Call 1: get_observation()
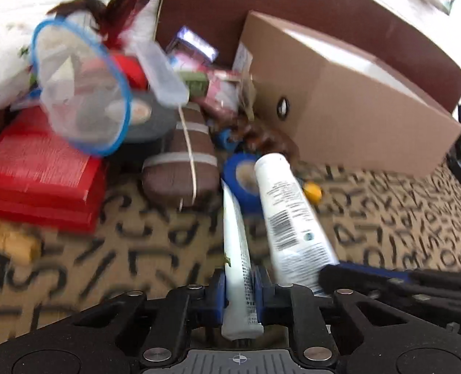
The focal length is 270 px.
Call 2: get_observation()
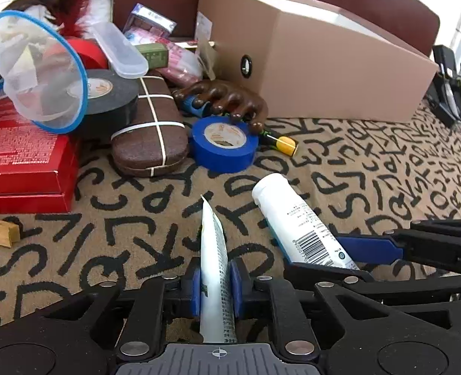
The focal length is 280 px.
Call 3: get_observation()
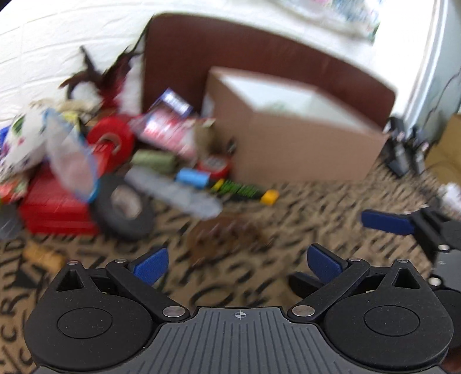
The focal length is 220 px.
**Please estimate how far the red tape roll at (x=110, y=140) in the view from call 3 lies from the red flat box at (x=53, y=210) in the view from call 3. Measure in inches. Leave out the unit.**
5.7

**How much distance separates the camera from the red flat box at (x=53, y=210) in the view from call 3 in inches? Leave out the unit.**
6.6

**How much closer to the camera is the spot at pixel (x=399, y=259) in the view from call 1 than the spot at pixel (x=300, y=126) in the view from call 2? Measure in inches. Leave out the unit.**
3.2

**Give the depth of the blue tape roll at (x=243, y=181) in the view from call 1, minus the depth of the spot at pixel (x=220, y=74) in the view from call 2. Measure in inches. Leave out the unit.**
-3.7

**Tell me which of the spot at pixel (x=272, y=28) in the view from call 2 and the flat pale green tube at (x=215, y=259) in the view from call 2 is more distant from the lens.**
spot at pixel (x=272, y=28) in the view from call 2

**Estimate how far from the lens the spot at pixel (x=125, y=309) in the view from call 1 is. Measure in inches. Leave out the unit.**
3.1

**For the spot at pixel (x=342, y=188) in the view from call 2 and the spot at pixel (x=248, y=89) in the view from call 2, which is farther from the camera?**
spot at pixel (x=248, y=89) in the view from call 2

